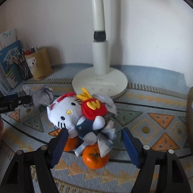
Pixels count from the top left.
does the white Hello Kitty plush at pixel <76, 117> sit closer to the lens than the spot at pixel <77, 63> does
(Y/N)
Y.
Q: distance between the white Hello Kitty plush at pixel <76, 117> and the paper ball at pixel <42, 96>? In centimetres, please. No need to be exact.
Approximately 13 centimetres.
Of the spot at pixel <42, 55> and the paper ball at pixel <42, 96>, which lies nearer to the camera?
The paper ball at pixel <42, 96>.
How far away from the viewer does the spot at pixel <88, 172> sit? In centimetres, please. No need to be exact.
Approximately 11 centimetres.
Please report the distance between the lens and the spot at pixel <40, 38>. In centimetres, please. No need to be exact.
Approximately 29 centimetres.
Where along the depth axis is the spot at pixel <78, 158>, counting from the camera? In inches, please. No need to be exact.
Approximately 5 inches.
